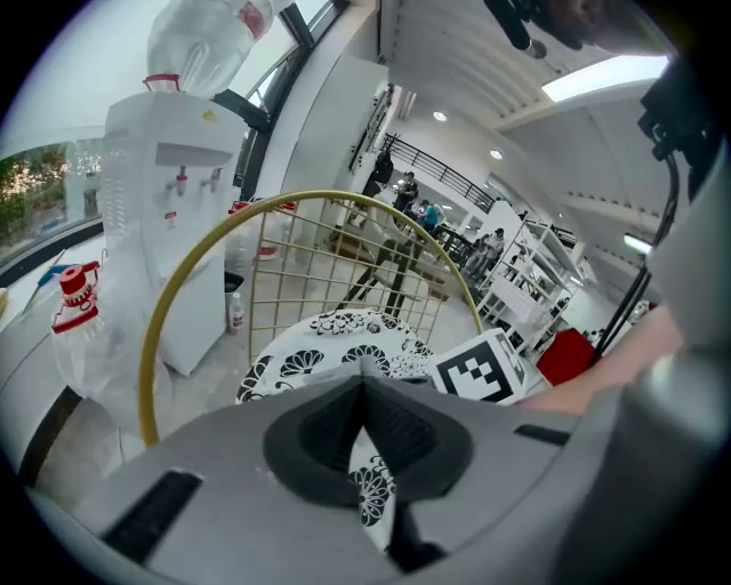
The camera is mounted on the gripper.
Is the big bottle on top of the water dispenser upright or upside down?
Upside down
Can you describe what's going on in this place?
A gripper is held over a chair with a patterned cushion in a bright indoor workspace. A white water dispenser stands by the windows on the left, and several people and shelves can be seen in the background.
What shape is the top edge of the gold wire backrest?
A rounded arch
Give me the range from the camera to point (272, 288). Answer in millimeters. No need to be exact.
around 1110 millimetres
